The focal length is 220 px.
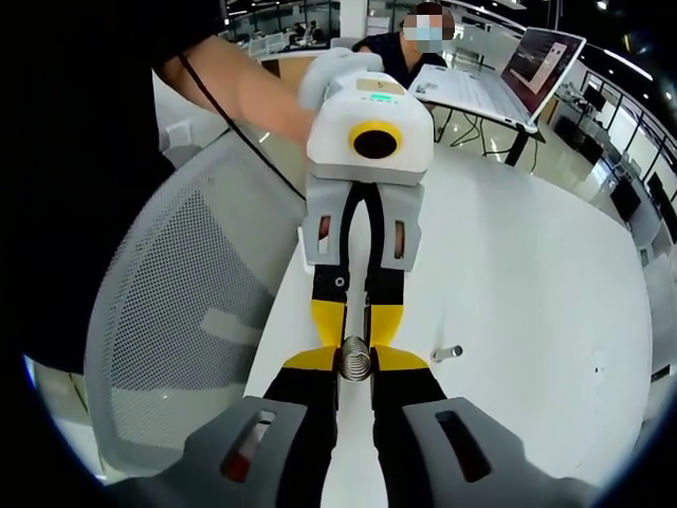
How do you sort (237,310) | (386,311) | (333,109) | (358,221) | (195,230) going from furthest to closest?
1. (358,221)
2. (237,310)
3. (195,230)
4. (386,311)
5. (333,109)

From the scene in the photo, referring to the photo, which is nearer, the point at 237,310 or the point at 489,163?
the point at 237,310

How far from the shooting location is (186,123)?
1.316 metres

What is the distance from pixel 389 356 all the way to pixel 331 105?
12.2 cm

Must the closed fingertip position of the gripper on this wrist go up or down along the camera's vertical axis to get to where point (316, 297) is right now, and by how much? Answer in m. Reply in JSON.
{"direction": "up", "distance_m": 0.033}

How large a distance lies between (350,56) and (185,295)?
0.844ft

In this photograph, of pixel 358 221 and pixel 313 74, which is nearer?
pixel 313 74

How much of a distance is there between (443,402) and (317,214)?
125mm

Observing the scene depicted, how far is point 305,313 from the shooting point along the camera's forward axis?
26.1 centimetres

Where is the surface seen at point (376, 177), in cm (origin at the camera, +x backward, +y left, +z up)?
(-13.8, -1.7, 4.6)

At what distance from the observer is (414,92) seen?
0.325 metres

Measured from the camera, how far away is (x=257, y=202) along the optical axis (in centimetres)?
26.6

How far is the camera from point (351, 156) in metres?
0.118

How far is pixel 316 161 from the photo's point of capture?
0.411 ft

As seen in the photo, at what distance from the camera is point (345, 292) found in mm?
133

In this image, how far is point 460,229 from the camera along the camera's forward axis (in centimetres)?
32.6

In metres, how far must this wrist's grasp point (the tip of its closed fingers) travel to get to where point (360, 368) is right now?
0.027

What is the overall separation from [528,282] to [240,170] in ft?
1.456

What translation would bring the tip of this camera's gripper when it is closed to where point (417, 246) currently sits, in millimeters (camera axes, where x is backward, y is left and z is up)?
(-17, -41, 64)

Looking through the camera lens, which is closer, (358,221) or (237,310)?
(237,310)

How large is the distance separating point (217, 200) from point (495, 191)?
481 millimetres

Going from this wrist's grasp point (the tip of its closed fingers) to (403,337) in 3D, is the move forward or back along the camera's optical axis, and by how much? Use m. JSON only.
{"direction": "forward", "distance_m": 0.118}

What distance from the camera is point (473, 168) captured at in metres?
0.415

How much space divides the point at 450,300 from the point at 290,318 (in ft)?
0.668

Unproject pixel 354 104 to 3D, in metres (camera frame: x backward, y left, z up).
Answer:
(-0.090, -0.003, 0.069)

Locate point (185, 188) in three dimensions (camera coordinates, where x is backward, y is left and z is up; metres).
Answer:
(-0.182, 0.170, 0.063)

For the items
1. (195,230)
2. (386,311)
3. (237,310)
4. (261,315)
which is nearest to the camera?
(386,311)
